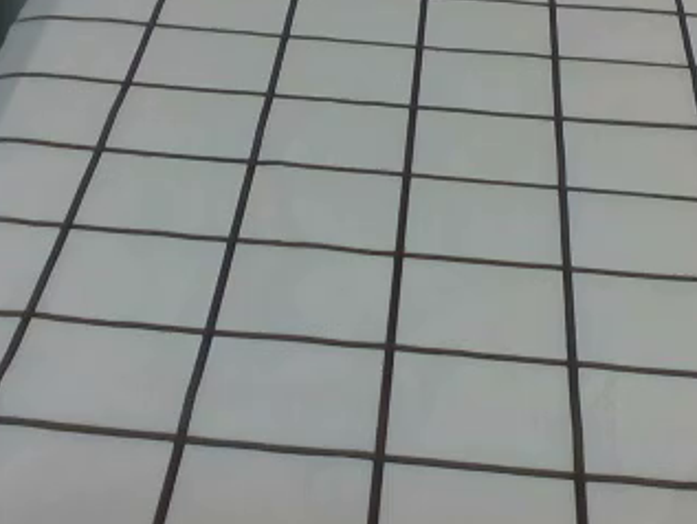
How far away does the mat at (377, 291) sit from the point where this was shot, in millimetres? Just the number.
366

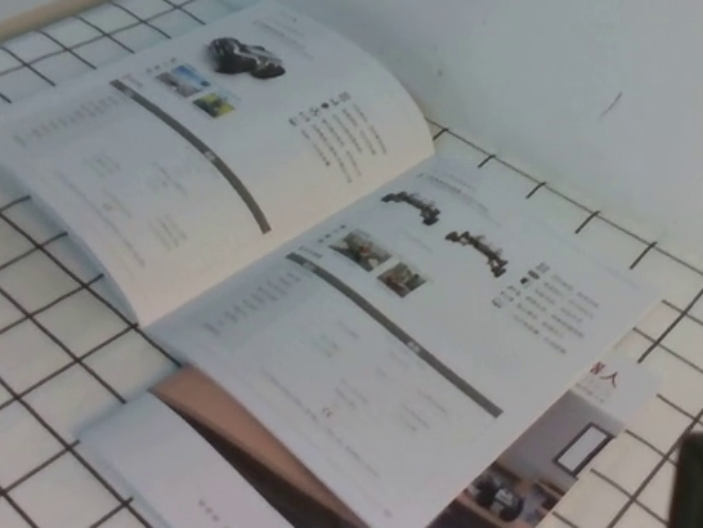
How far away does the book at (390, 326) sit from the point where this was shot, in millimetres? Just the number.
591

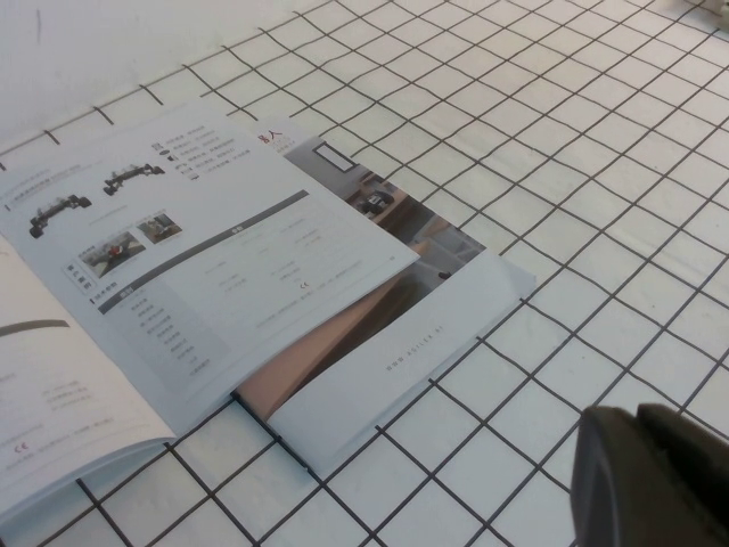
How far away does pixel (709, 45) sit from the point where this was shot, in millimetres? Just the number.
724

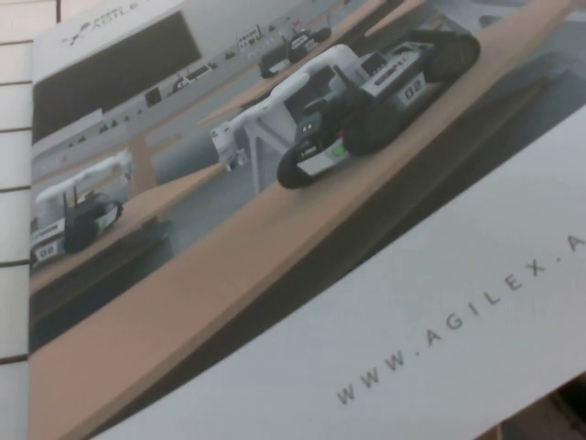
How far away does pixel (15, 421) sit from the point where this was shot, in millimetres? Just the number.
152

